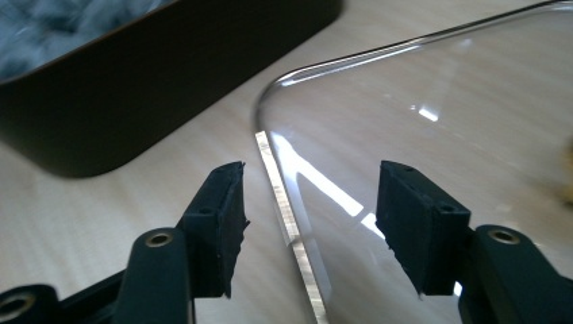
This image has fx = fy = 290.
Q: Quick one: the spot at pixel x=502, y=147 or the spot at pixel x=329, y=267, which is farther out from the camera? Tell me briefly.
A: The spot at pixel x=502, y=147 lies farther out.
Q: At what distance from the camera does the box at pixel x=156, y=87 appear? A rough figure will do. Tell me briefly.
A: The depth is 15 centimetres.
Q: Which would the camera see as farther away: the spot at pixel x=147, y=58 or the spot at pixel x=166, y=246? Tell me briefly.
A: The spot at pixel x=147, y=58, I'd say.
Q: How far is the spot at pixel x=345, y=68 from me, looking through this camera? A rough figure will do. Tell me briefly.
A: About 19 centimetres from the camera.
